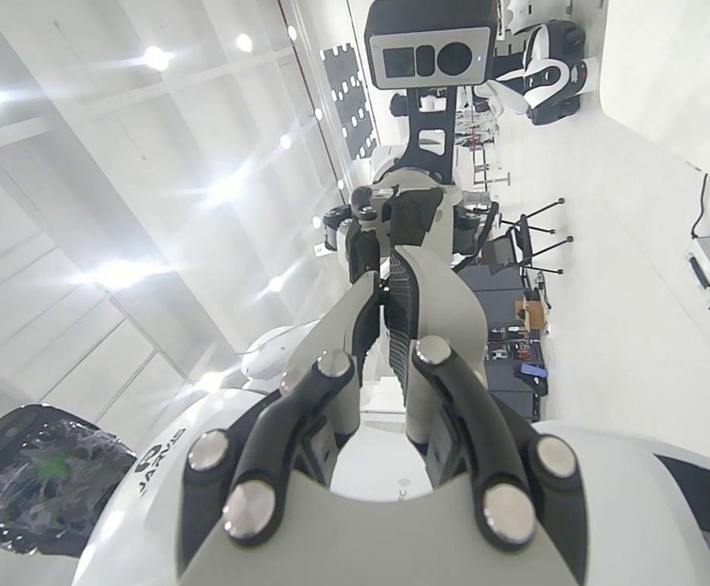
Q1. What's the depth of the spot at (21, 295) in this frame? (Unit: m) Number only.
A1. 3.158

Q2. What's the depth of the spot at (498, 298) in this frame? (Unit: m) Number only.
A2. 4.203

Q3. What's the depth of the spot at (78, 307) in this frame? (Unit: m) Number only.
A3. 3.476

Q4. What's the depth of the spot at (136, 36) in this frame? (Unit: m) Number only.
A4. 3.690

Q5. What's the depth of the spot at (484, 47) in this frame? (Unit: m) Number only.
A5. 0.155

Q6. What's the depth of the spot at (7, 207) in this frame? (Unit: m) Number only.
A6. 3.056

